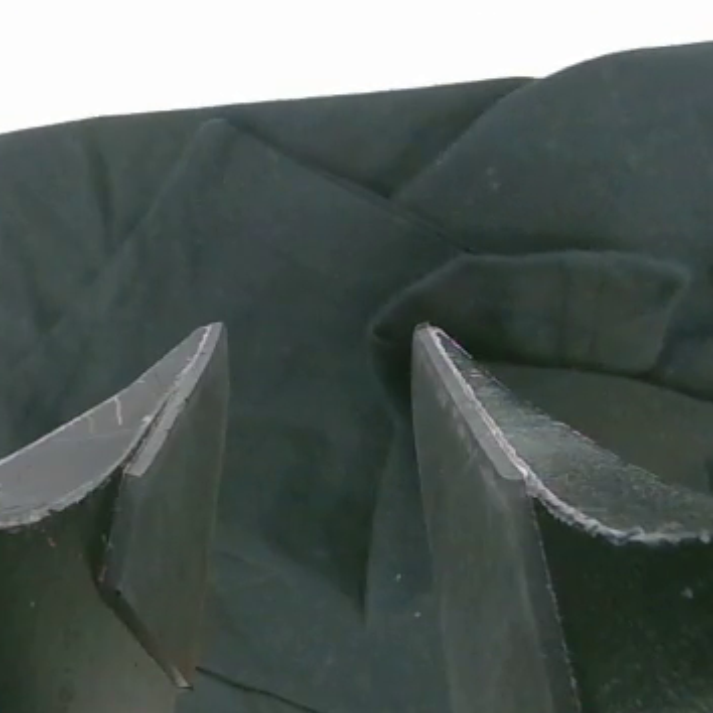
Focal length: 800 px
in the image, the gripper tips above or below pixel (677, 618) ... above
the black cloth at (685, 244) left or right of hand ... right
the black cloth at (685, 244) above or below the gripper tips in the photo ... above
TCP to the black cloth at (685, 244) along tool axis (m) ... 0.037
